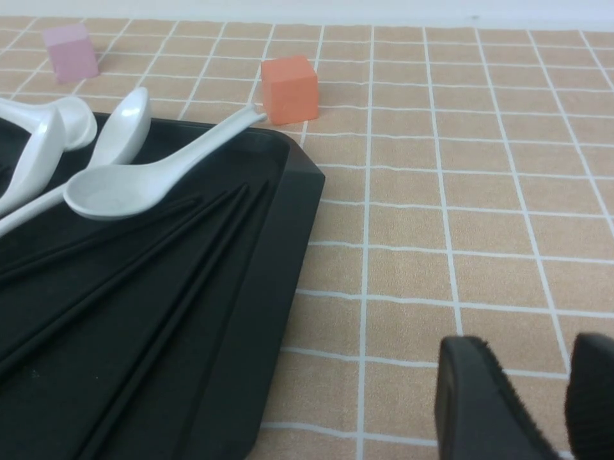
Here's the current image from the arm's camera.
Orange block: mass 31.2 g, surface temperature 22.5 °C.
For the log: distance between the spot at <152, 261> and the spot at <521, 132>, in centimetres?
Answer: 29.2
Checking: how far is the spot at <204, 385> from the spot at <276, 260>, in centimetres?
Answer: 7.5
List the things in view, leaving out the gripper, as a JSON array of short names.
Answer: ["black tray", "white spoons", "black chopsticks", "orange block", "pink block"]
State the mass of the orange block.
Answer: 31.2 g
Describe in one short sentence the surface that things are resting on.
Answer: Things rest on a tan surface with a grid of pale lines, like tiles.
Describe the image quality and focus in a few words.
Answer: Slightly soft, with fairly even lighting
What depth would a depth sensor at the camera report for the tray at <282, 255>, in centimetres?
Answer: 31.0
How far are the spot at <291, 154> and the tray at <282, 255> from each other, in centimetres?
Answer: 10.1
